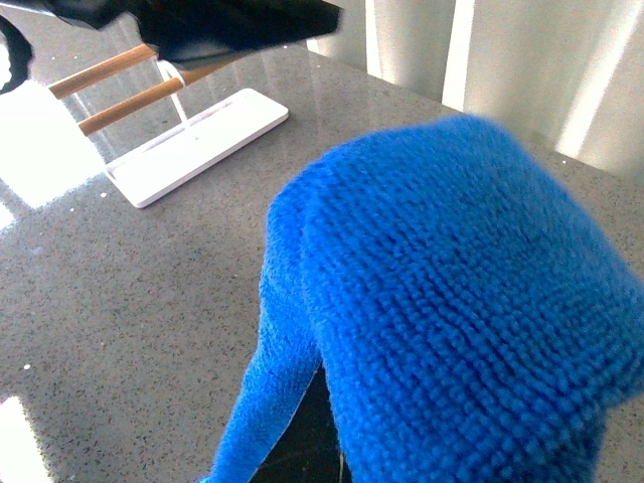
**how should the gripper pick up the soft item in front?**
pinch a fold gently

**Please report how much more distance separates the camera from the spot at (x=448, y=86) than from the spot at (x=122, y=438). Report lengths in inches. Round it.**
9

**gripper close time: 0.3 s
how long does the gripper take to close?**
the gripper takes 0.3 s to close.

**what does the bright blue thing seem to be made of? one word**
fabric

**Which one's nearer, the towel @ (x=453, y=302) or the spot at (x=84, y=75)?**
towel @ (x=453, y=302)

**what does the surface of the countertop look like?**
it's grey-brown with fine speckles all over.

